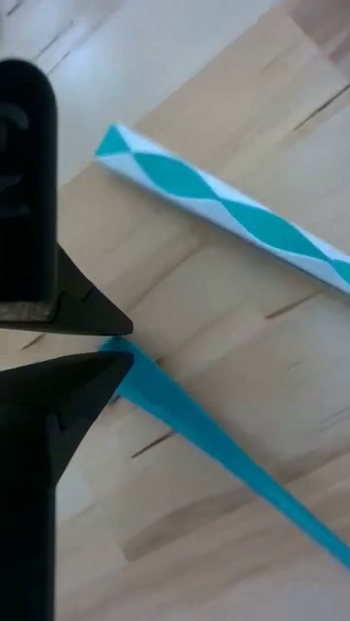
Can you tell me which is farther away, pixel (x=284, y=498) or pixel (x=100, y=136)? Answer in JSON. {"estimate": "pixel (x=100, y=136)"}
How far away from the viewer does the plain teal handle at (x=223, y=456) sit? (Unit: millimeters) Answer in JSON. {"estimate_mm": 87}
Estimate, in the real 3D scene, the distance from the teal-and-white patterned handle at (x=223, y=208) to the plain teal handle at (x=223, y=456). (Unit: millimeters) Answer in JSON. {"estimate_mm": 68}
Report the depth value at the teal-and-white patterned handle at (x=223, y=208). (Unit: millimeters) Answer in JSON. {"estimate_mm": 84}
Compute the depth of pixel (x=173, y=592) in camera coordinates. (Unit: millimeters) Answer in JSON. {"estimate_mm": 90}
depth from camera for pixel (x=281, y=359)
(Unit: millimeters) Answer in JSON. {"estimate_mm": 83}
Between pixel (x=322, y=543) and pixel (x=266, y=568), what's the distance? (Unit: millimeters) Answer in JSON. {"estimate_mm": 16}
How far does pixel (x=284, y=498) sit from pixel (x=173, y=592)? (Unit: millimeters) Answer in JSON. {"estimate_mm": 44}
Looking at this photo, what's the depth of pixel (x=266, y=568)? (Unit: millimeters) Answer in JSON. {"estimate_mm": 82}
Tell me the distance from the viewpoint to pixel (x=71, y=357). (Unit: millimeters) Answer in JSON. {"estimate_mm": 98}
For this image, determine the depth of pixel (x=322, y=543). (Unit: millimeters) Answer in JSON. {"estimate_mm": 78}
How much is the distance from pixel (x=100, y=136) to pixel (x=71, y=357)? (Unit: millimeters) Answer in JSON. {"estimate_mm": 74}
